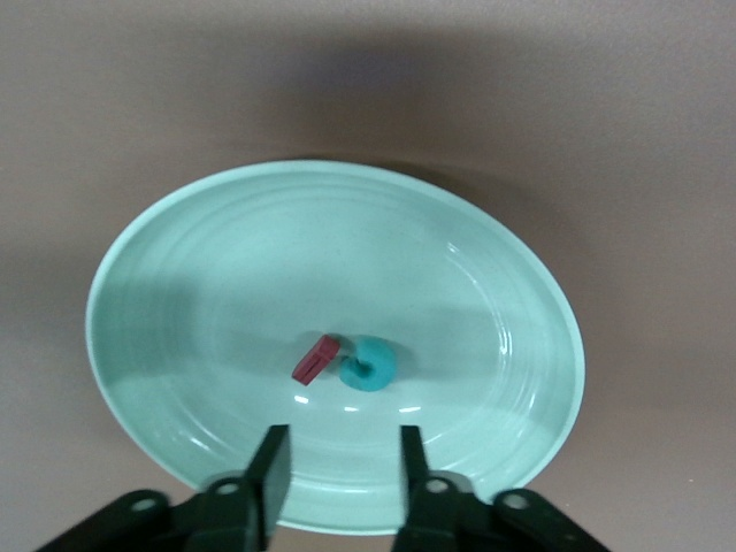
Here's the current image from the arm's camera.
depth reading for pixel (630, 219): 163 mm
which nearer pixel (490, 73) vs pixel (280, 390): pixel (490, 73)
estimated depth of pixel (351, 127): 152 mm
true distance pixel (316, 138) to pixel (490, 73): 61 mm
